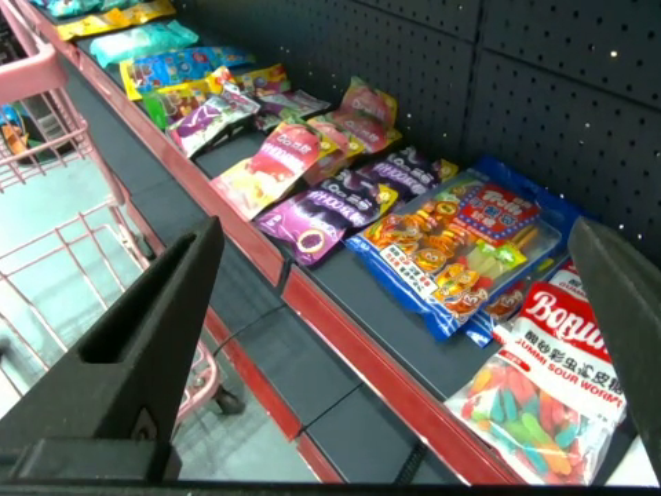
The picture puts the spot at pixel 91,284 at a depth of 1.230 m.
With the spot at pixel 631,463 set to zero depth, the sweet packets at 471,234 sit at 0.156 m.
The picture puts the spot at pixel 416,183 at a depth of 0.597 m.
Judging by eye, the spot at pixel 243,137 is 0.752 m from the camera.
The spot at pixel 276,427 has a depth from the camera of 0.932 m.
